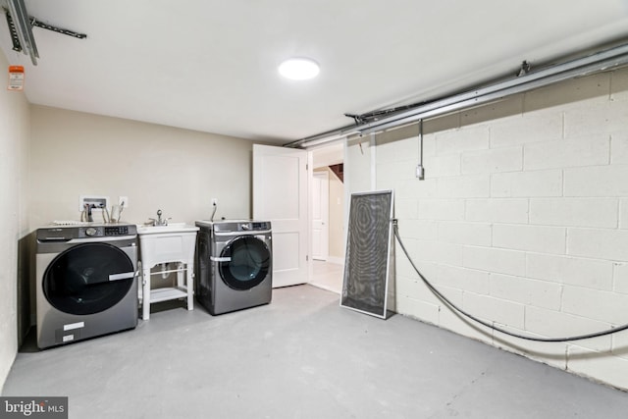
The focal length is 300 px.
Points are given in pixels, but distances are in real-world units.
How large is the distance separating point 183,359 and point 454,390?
6.18 feet

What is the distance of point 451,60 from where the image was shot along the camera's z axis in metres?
2.02

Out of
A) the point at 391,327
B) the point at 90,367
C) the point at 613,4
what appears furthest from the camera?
the point at 391,327

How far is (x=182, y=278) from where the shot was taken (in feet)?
11.9

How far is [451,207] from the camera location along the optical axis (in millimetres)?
2717

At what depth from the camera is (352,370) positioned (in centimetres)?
207

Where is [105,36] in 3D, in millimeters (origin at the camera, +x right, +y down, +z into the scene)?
(-1223, -1013, 1745)

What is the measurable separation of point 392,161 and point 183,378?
8.84 ft

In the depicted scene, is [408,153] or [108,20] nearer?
[108,20]

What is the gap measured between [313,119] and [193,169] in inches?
66.5

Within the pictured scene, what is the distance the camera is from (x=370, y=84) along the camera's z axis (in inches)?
95.5

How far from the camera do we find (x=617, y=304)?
1863mm

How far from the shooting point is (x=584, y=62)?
1805 mm

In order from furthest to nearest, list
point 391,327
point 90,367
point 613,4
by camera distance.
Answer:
point 391,327 > point 90,367 > point 613,4

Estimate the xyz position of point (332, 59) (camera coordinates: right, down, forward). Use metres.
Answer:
(0.12, -1.01, 2.00)

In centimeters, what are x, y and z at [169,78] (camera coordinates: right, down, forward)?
(-112, -102, 230)

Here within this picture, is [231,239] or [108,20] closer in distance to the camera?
[108,20]

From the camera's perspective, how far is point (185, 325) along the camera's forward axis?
2861 millimetres

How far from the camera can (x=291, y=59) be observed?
2002 millimetres

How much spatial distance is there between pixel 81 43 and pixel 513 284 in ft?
11.2

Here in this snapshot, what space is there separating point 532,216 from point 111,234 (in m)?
3.44

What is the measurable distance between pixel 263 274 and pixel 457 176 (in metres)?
2.27

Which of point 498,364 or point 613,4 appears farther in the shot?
point 498,364
